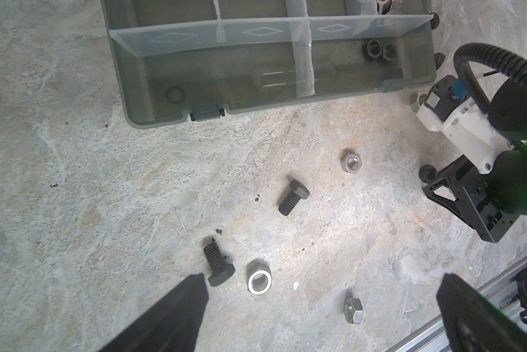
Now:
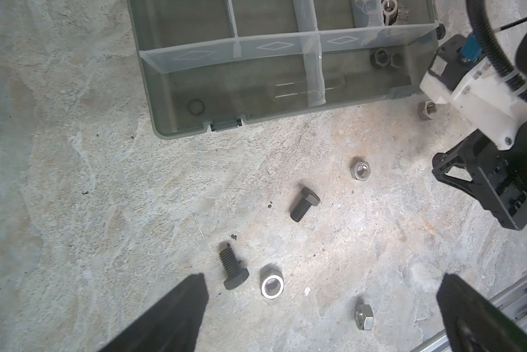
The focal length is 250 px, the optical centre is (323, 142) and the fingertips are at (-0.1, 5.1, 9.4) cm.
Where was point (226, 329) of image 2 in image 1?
[211, 326]
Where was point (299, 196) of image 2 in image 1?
[287, 189]
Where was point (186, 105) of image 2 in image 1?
[165, 92]
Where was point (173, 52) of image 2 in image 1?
[148, 33]
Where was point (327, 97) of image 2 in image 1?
[317, 88]
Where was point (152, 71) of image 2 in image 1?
[125, 53]
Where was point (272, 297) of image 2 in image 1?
[259, 293]
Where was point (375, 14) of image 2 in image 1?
[368, 3]
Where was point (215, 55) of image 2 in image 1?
[196, 38]
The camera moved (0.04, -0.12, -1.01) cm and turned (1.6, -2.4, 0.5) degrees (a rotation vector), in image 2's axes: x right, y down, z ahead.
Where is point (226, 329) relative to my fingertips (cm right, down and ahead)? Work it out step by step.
Match in image 1: (211, 326)
Lens distortion: small
Corrected for the turn = (211, 326) rotated by (-1.6, 2.4, -0.5) degrees = (223, 335)
Disparity in y = 335 - 329 = 6 px, too small to triangulate
Depth ≈ 25.9 cm
Right of the camera ≈ -10.0 cm
Down from the camera ≈ 18.0 cm
From the fingertips = (right, down, depth) - fingertips = (-10.0, 18.0, 25.9) - (-0.1, 5.1, 9.4) = (-9.9, 12.9, 16.5) cm
Between the fingers? no
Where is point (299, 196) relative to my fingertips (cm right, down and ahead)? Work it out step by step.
Match in image 1: (287, 189)
Lens distortion: small
Corrected for the turn = (287, 189) rotated by (-1.6, 2.4, -0.5) degrees = (298, 196)
Disparity in x = 298 - 299 = -1 px, too small to triangulate
Depth ≈ 28.5 cm
Right of the camera ≈ -2.8 cm
Down from the camera ≈ 5.7 cm
From the fingertips = (right, down, depth) - fingertips = (-2.8, 5.7, 28.5) - (-0.1, 5.1, 9.4) = (-2.7, 0.6, 19.1) cm
Between the fingers? no
